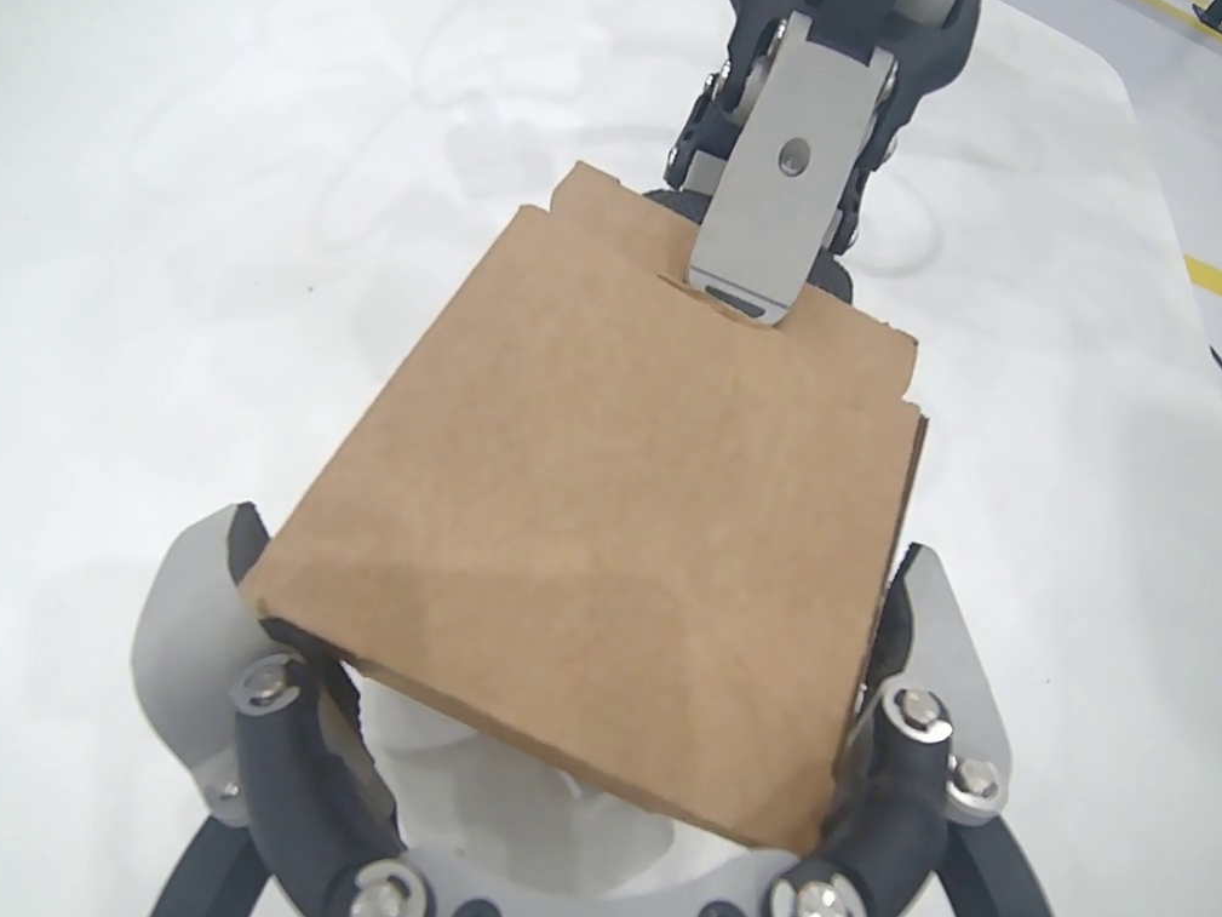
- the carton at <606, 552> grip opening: 9.7 centimetres
